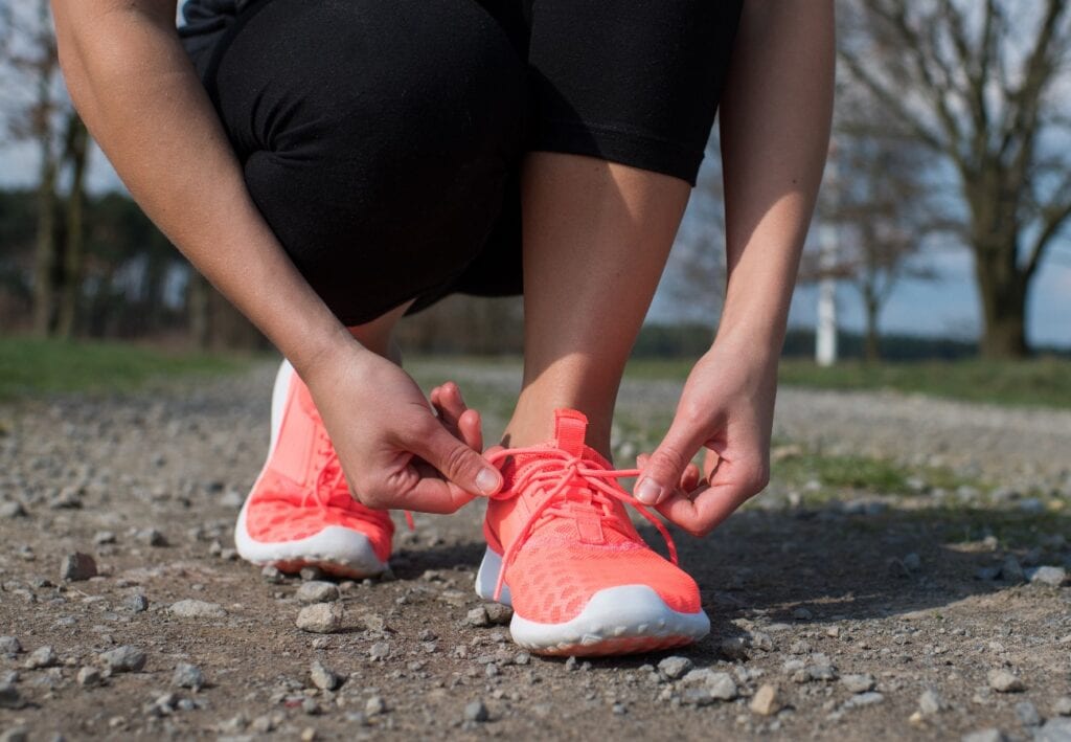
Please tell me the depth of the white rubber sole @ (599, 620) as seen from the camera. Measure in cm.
About 77.6 centimeters.
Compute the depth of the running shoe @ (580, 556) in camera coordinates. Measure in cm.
Roughly 83.2 centimeters from the viewpoint.
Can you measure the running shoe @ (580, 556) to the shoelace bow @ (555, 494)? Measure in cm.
Roughly 4.5 centimeters.
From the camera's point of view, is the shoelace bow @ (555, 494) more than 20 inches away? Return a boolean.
true
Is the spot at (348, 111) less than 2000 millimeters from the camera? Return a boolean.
true
